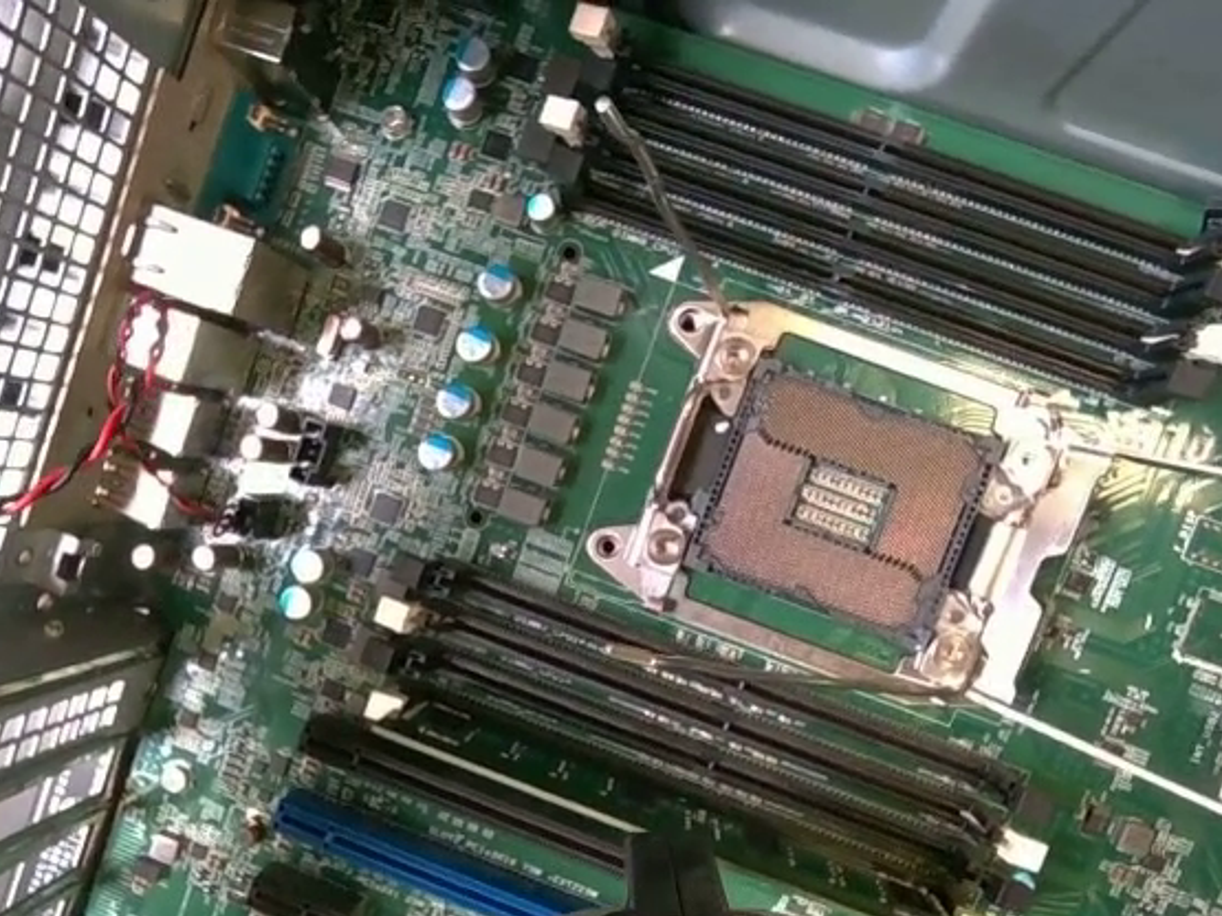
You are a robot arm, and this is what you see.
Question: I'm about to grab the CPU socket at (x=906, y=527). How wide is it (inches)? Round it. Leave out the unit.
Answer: 3

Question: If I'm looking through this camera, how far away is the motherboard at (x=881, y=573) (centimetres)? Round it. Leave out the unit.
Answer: 20

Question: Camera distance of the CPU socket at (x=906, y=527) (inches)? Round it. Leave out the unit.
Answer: 8

